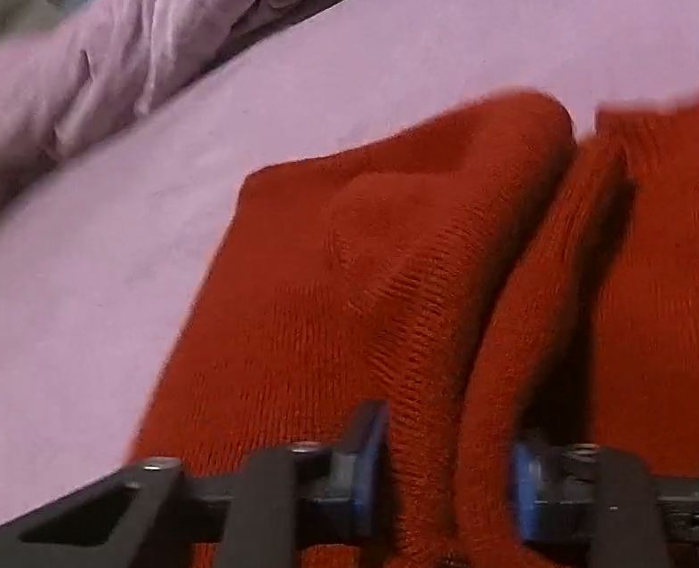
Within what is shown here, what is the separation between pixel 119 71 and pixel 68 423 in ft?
2.095

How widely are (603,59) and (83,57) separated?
855 millimetres

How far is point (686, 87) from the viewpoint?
236 millimetres

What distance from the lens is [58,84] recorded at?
93.6cm

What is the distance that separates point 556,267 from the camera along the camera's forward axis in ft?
0.485

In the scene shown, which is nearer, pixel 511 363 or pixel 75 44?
pixel 511 363

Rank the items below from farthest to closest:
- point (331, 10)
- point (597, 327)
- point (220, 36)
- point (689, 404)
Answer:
1. point (220, 36)
2. point (331, 10)
3. point (597, 327)
4. point (689, 404)

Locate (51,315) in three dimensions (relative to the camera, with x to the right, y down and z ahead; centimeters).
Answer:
(-26.4, 2.9, 54.3)

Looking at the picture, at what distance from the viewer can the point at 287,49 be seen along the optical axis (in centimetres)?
64.7

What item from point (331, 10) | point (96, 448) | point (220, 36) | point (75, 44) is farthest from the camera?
point (75, 44)

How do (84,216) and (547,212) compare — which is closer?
(547,212)

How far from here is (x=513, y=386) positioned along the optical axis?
0.131 meters

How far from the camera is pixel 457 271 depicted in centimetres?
14.7

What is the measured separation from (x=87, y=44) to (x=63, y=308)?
56.1 centimetres

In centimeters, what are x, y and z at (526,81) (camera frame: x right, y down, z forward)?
(8.8, -10.3, 31.6)

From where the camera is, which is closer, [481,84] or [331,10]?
[481,84]

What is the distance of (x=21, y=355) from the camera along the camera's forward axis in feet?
1.719

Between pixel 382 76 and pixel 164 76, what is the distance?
1.658 ft

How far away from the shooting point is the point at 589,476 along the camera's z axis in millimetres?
91

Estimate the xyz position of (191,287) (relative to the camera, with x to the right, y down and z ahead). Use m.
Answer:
(-0.096, 0.002, 0.395)

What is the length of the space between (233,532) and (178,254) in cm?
38.4

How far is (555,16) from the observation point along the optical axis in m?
0.351

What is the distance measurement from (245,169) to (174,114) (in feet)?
1.138
